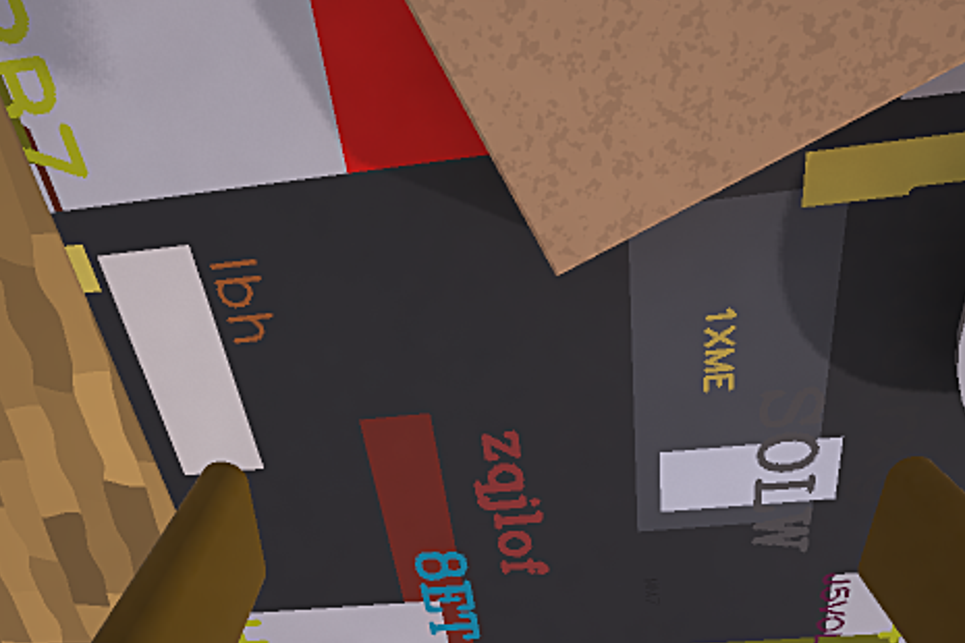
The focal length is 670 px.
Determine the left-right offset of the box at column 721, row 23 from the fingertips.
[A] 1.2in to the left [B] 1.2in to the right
[B] 1.2in to the right
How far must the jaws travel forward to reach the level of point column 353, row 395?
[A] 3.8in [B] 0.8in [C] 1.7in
[A] 3.8in
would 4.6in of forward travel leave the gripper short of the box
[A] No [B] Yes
[A] No
